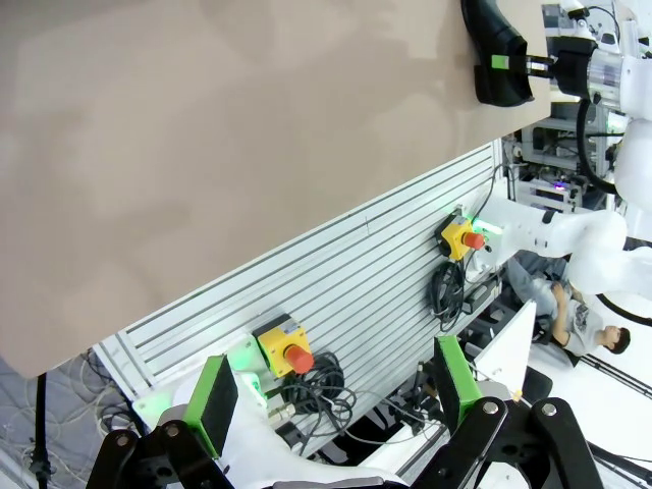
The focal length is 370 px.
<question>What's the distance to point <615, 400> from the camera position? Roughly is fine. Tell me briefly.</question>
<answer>Maybe 206 cm.</answer>
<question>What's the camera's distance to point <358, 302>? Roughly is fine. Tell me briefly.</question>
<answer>76 cm or so.</answer>
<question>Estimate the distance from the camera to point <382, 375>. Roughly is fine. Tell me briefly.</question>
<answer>90 cm from the camera.</answer>
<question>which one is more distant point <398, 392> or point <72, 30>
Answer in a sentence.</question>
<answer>Point <398, 392> is further.</answer>
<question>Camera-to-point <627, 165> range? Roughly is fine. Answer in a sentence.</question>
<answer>The camera is 39 cm from point <627, 165>.</answer>
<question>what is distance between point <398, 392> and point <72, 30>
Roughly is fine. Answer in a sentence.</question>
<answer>That's roughly 107 cm.</answer>
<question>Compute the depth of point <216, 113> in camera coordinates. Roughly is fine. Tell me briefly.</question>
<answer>35 cm.</answer>
